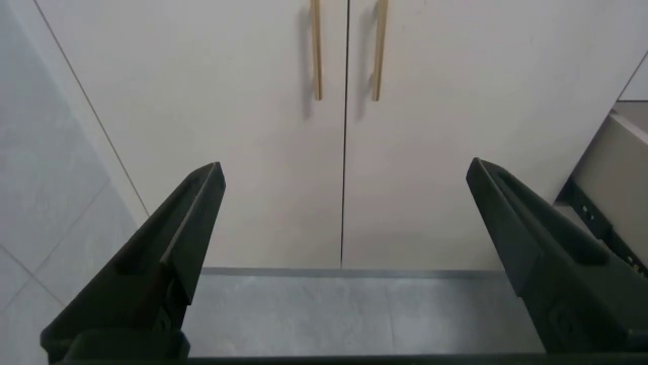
In camera coordinates, the spot at pixel column 419, row 21 has a depth of 41.7 cm.
Relative to the camera, the spot at pixel column 313, row 263 sits at a depth of 78.3 cm.
The spot at pixel column 303, row 322 lies at roughly 83.1 cm from the camera.
Along the optical axis, the spot at pixel column 470, row 274 lies beyond the spot at pixel column 83, row 39 by 45.7 cm.
Of the spot at pixel column 418, row 301 and the spot at pixel column 103, row 249, the camera is closer to the spot at pixel column 103, row 249.
